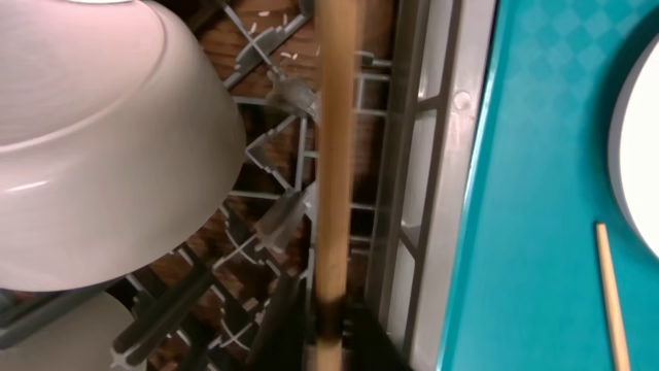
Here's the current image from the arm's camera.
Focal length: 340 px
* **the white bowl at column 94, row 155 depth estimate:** 9.3 centimetres.
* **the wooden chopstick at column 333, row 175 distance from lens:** 8.1 centimetres.
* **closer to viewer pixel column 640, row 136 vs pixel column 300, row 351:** Pixel column 300, row 351.
